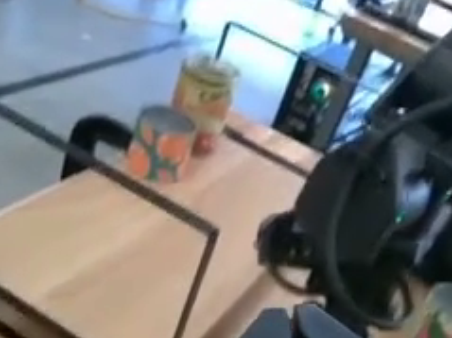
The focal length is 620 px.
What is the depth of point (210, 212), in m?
0.625
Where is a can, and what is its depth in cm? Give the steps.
Position in the image: (203, 95)
Opposite edges: (174, 97), (227, 112)
Size in pixels = sqrt((227 - 174)^2 + (112 - 97)^2) = 55 px
Actual size ≈ 6.0 cm
Depth = focal length * actual size / size in pixels = 620 * 6.0 / 55 = 67.6 cm
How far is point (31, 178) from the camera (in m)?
2.174
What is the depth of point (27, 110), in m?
2.563
